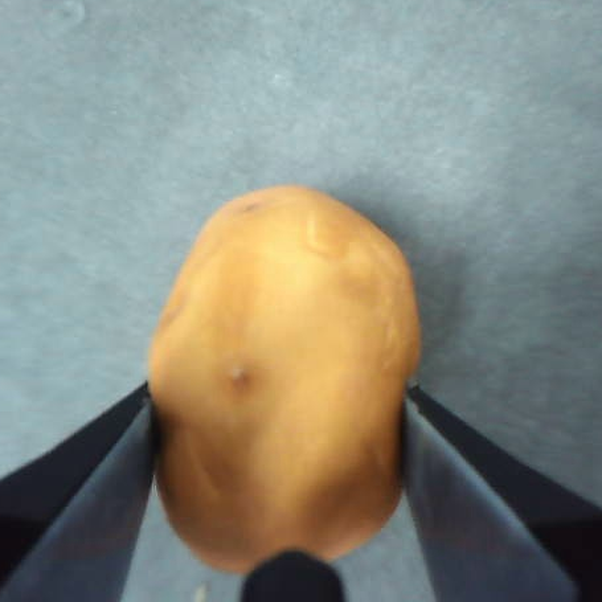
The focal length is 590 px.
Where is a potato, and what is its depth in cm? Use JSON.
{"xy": [285, 347], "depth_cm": 10.7}
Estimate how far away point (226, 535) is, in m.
0.106
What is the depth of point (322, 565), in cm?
6.7
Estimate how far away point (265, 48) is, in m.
0.221
